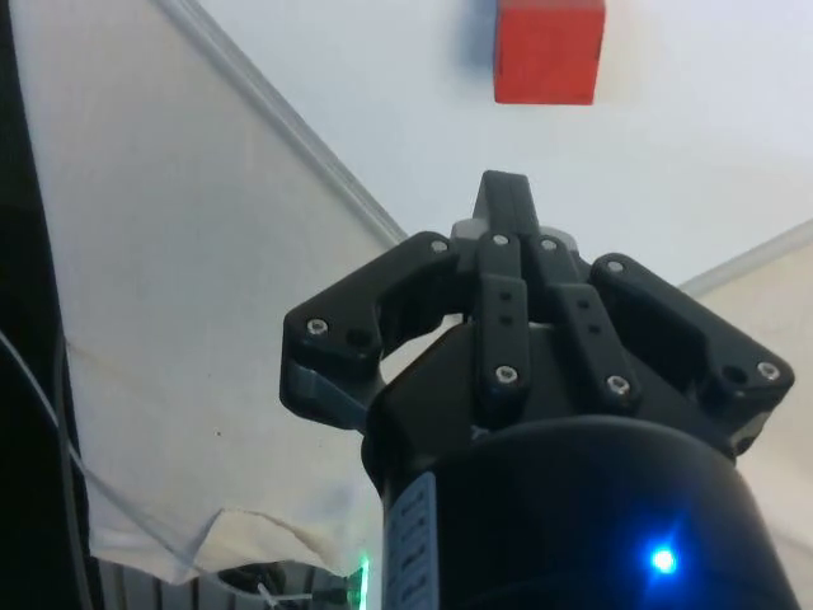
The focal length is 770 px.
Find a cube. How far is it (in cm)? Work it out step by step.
Position in the image: (549, 52)
Edge pixels: (497, 52), (600, 52)
Apparent size = 600 - 497 = 103 px
Actual size ≈ 4.8 cm
Distance from the camera = focal length · actual size / apparent size = 770 · 4.8 / 103 = 35.9 cm
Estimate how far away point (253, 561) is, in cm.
77.9
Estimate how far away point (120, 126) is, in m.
0.48
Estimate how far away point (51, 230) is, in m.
0.54
